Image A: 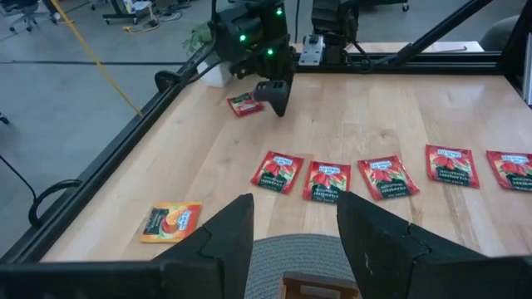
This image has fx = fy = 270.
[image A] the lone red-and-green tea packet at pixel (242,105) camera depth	23 inches.
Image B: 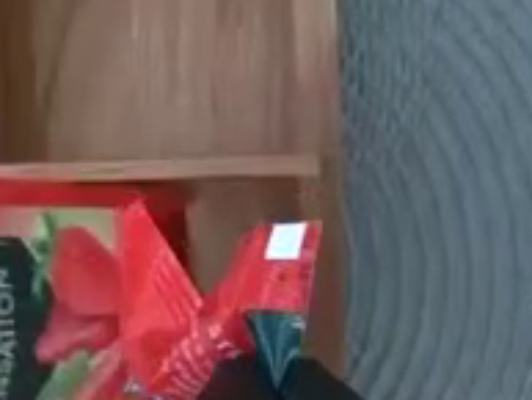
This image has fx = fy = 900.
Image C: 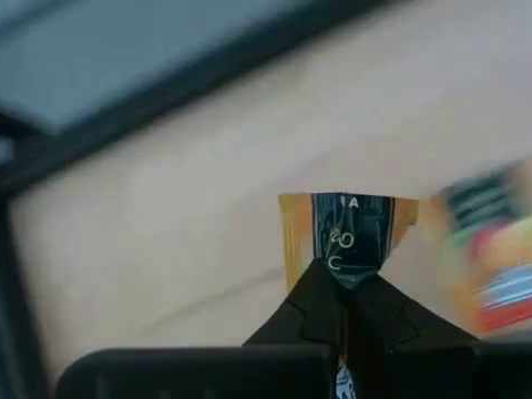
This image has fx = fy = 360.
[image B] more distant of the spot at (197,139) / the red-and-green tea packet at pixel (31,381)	The spot at (197,139).
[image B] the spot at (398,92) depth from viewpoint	9 inches.
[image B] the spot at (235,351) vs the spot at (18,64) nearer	The spot at (235,351).
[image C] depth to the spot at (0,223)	10 inches.
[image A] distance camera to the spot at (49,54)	142 inches.
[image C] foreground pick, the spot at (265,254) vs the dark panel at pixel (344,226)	The dark panel at pixel (344,226).
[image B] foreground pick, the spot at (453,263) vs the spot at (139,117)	The spot at (139,117).
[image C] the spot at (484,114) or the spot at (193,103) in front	The spot at (484,114).
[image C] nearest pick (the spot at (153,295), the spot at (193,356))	The spot at (193,356).
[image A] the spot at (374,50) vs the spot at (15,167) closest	The spot at (374,50).
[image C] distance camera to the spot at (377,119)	8 inches.
